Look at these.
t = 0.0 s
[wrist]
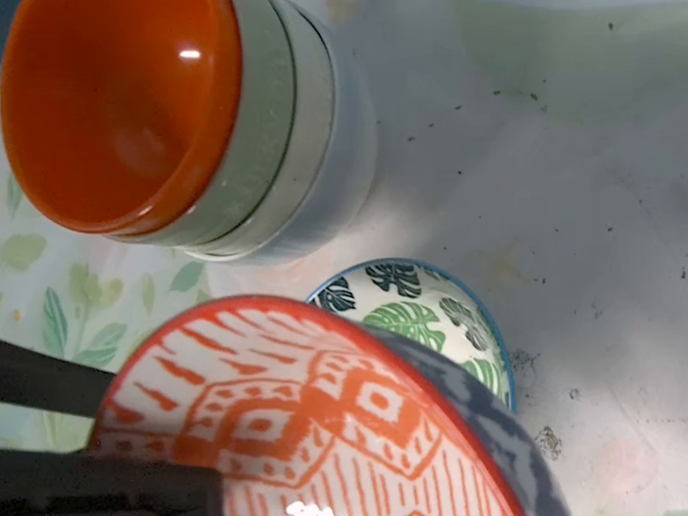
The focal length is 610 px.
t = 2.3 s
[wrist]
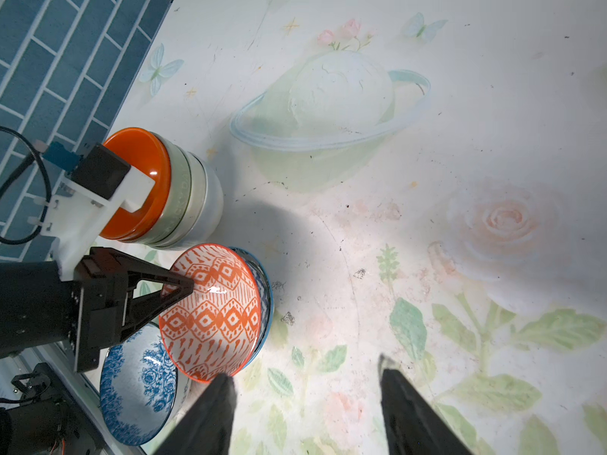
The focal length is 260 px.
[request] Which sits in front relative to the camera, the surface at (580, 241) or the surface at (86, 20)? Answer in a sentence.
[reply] Comparing how far the surface at (580, 241) and the surface at (86, 20) are from the camera, the nearer is the surface at (580, 241).
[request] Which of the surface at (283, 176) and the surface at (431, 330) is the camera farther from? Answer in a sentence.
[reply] Of the two, the surface at (283, 176) and the surface at (431, 330), the farther is the surface at (283, 176).
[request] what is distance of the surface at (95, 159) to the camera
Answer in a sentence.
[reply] The estimated depth of the surface at (95, 159) from the camera is 196 mm.
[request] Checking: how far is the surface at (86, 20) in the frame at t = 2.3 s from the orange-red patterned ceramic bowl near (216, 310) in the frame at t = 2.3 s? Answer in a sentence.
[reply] The distance separating the surface at (86, 20) in the frame at t = 2.3 s and the orange-red patterned ceramic bowl near (216, 310) in the frame at t = 2.3 s is roughly 599 mm.
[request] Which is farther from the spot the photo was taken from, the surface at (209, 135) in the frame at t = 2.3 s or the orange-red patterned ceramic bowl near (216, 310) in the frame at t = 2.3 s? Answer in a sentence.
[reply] Between the surface at (209, 135) in the frame at t = 2.3 s and the orange-red patterned ceramic bowl near (216, 310) in the frame at t = 2.3 s, the object deeper in the scene is the surface at (209, 135) in the frame at t = 2.3 s.
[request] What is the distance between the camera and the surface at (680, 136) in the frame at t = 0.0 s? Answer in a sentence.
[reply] Looking through the camera, the surface at (680, 136) in the frame at t = 0.0 s is about 246 mm away.
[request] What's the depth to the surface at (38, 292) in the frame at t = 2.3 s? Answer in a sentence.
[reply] The range from the camera to the surface at (38, 292) in the frame at t = 2.3 s is 171 mm.
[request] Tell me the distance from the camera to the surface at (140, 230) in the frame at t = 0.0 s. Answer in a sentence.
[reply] The distance between the lens and the surface at (140, 230) in the frame at t = 0.0 s is 272 mm.
